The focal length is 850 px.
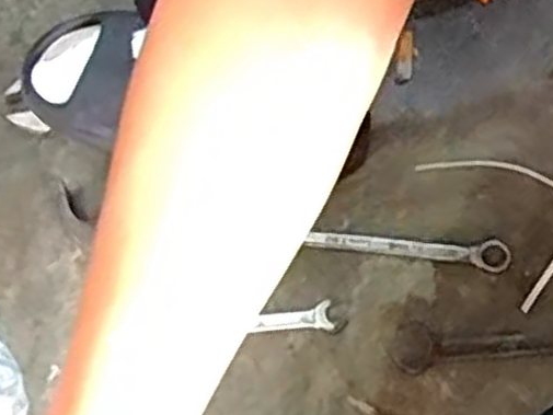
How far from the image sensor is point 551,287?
657 millimetres

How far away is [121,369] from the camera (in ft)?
0.965

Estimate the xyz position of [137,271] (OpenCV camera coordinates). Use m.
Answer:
(-0.048, 0.022, 0.297)

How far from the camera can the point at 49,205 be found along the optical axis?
2.304ft

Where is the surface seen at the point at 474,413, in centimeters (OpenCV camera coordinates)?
(14.3, 14.7, 62.5)

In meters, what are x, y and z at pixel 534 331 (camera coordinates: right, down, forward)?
(0.193, 0.091, 0.644)

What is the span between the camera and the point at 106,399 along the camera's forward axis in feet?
0.957

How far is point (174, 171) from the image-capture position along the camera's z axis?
0.979 ft

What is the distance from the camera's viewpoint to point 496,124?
719 millimetres

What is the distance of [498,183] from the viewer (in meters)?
0.700

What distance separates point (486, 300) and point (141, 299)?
41.3 centimetres

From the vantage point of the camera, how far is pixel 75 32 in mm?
673

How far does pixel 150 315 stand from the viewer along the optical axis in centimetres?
30.0

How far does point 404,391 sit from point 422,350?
0.032 meters

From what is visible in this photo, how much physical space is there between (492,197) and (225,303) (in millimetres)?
428
